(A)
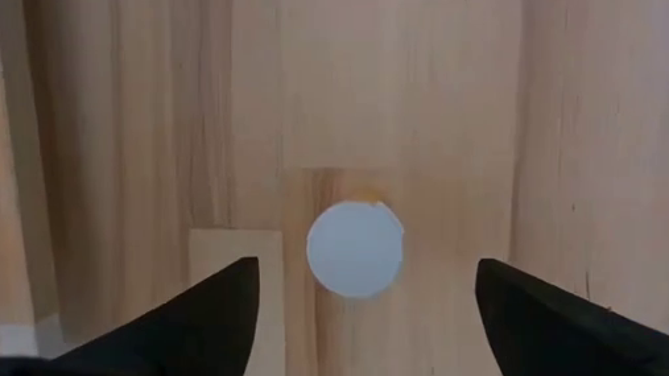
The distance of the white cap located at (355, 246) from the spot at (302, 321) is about 80 mm.
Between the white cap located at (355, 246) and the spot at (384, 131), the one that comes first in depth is the white cap located at (355, 246).
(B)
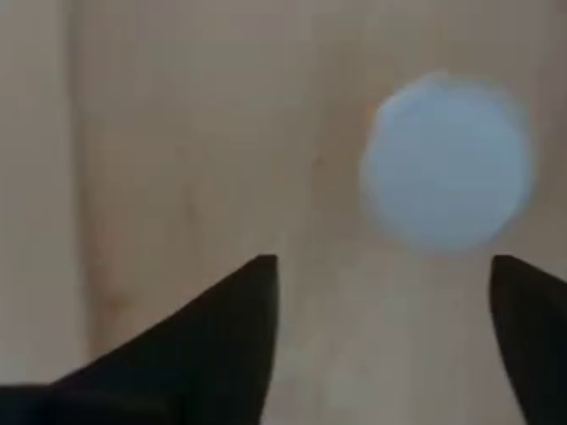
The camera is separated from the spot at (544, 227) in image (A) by 171 mm.
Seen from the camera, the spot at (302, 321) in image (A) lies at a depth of 185 mm.
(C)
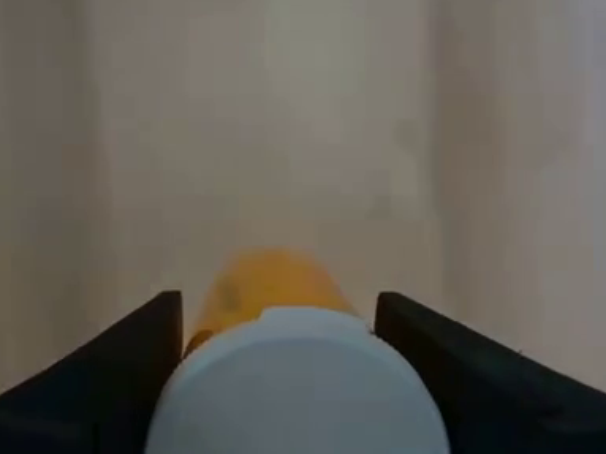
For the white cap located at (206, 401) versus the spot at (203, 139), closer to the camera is the white cap located at (206, 401).
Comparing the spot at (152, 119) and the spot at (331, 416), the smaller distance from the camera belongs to the spot at (331, 416).
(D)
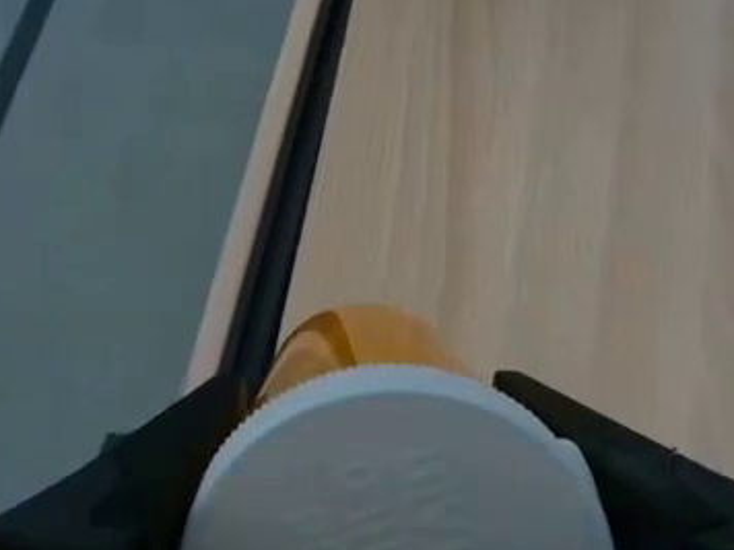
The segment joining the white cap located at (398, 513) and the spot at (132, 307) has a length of 1221 mm.
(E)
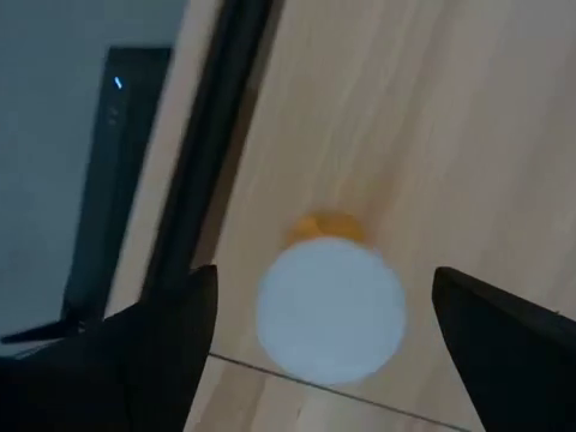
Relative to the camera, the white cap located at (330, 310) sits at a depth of 115 mm.
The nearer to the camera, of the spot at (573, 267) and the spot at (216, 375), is the spot at (573, 267).
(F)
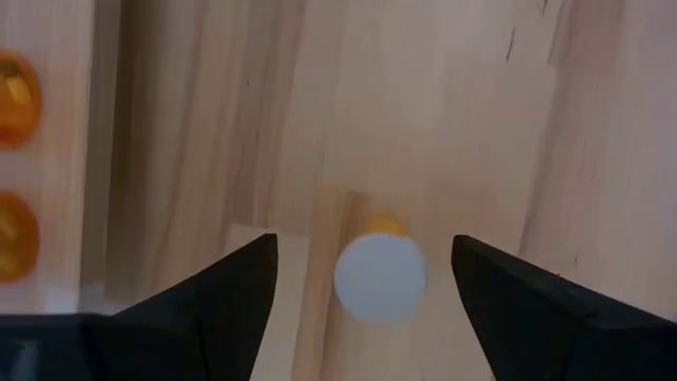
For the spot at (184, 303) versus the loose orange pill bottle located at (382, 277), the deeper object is the loose orange pill bottle located at (382, 277).
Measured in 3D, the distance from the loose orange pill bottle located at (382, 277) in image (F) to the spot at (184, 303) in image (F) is 58 mm.
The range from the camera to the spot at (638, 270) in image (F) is 148 mm.
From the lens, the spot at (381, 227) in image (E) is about 176 mm away.
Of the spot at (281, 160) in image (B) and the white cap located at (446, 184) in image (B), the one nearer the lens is the white cap located at (446, 184) in image (B).
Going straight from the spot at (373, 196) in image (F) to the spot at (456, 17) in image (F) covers 87 mm.
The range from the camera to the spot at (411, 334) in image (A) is 180 mm.
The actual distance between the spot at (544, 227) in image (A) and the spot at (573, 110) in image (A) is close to 47 mm.
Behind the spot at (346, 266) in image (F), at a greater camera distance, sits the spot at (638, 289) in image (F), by 44 mm.
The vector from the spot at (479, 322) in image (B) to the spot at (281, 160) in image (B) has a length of 76 mm.
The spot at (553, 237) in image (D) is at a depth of 254 mm.
